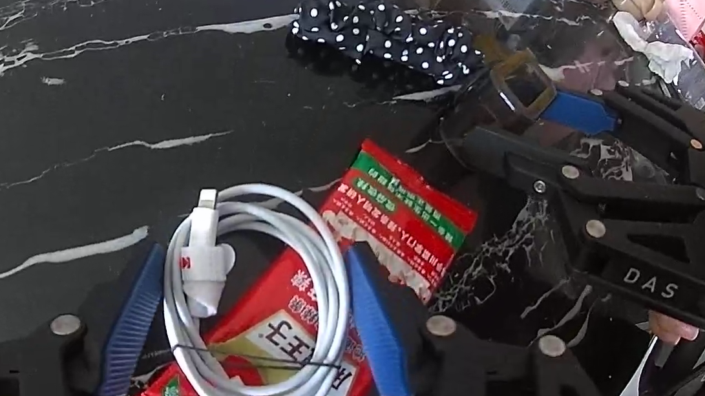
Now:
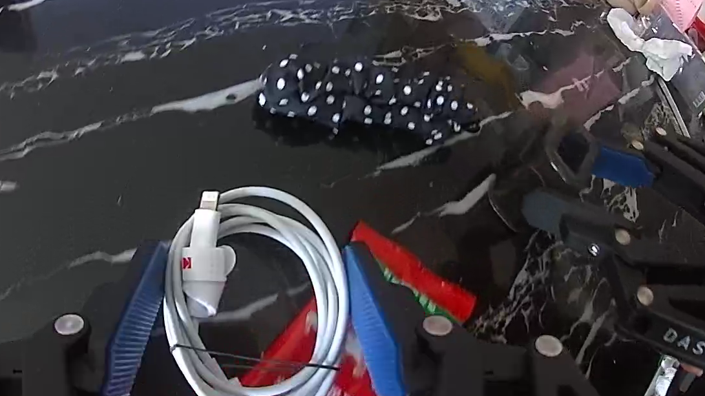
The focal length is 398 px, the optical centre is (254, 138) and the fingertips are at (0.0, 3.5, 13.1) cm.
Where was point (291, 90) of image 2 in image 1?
[322, 19]
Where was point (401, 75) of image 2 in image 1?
[418, 20]
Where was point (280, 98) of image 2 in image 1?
[312, 26]
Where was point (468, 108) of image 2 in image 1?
[476, 54]
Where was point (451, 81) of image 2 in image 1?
[462, 30]
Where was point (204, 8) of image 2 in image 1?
out of view
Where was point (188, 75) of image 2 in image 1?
[229, 5]
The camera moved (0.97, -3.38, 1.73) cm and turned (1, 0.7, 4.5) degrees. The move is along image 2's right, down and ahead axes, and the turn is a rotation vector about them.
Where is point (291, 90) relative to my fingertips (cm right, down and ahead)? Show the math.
Match in image 1: (322, 19)
Lens distortion: too large to triangulate
Estimated depth ~ 15.7 cm
Right of the camera = (x - centre x) * depth / focal length = (291 - 254) * 15.7 / 398 = 1.5 cm
Down from the camera = (y - centre y) * depth / focal length = (90 - 138) * 15.7 / 398 = -1.9 cm
From the fingertips = (right, down, depth) - fingertips = (1.5, -1.9, 15.7) - (0.0, 3.5, 13.1) = (1.5, -5.4, 2.6) cm
Is that point where the fingertips would close? no
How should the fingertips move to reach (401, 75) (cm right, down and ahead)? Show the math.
Match in image 1: (418, 20)
Lens distortion: too large to triangulate
Estimated depth ~ 16.6 cm
Right of the camera ~ 6.5 cm
Down from the camera ~ -2.8 cm
From the fingertips = (right, down, depth) - fingertips = (6.5, -2.8, 16.6) - (0.0, 3.5, 13.1) = (6.5, -6.3, 3.5) cm
Is that point where the fingertips would close? no
